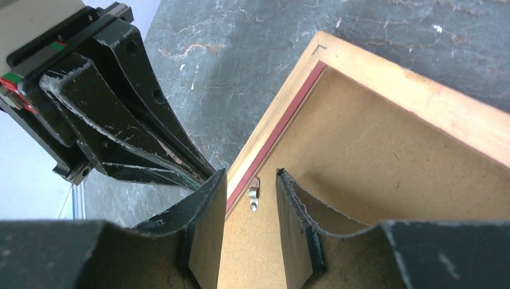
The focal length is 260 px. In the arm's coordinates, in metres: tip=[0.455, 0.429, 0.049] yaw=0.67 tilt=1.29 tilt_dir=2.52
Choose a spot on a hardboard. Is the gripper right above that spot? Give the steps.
Hardboard: pixel (388, 168)
Going straight down, the gripper lands at: (280, 180)
Error right in the picture ≈ 0.066 m
Error up in the picture ≈ -0.002 m
Picture right, in the arm's axes = (cos(yaw), sin(yaw)) = (cos(0.67), sin(0.67)) = (0.784, 0.621)
Picture up, in the arm's axes = (-sin(yaw), cos(yaw)) = (-0.621, 0.784)
Move = error right × picture right + error up × picture up = 0.066 × (0.784, 0.621) + (-0.002) × (-0.621, 0.784) = (0.053, 0.039) m
New position = tip + move = (0.455, 0.429) + (0.053, 0.039) = (0.508, 0.468) m
Length of the move = √(0.053² + 0.039²) = 0.066 m
Lined up (within 0.02 m)? 0.066 ≥ 0.02, so no
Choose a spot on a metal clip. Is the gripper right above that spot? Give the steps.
Metal clip: pixel (254, 185)
Going straight down, the gripper lands at: (280, 180)
Error right in the picture ≈ -0.024 m
Error up in the picture ≈ -0.001 m
Picture right, in the arm's axes = (cos(yaw), sin(yaw)) = (cos(0.67), sin(0.67)) = (0.784, 0.621)
Picture up, in the arm's axes = (-sin(yaw), cos(yaw)) = (-0.621, 0.784)
Move = error right × picture right + error up × picture up = -0.024 × (0.784, 0.621) + (-0.001) × (-0.621, 0.784) = (-0.018, -0.016) m
New position = tip + move = (0.455, 0.429) + (-0.018, -0.016) = (0.437, 0.413) m
Length of the move = √((-0.018)² + (-0.016)²) = 0.024 m
Lined up (within 0.02 m)? 0.024 ≥ 0.02, so no
